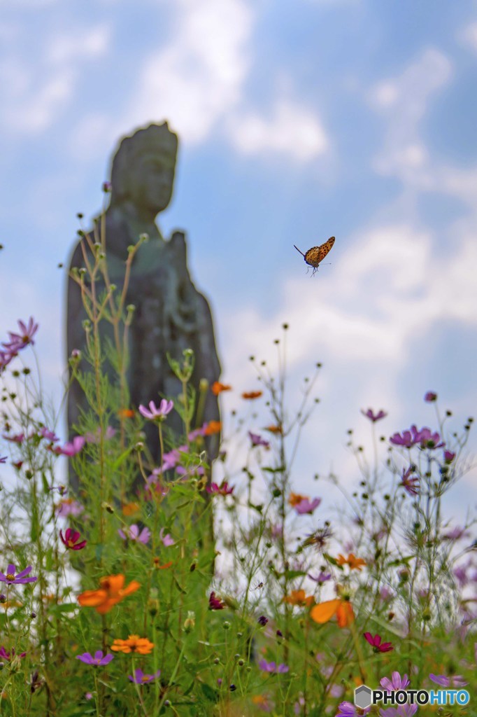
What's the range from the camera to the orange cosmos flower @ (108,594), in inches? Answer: ~40.6 in
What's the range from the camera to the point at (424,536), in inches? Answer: ~55.1 in
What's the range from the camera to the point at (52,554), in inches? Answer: ~58.6 in
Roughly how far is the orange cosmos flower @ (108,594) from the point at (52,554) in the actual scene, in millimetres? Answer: ~479 mm
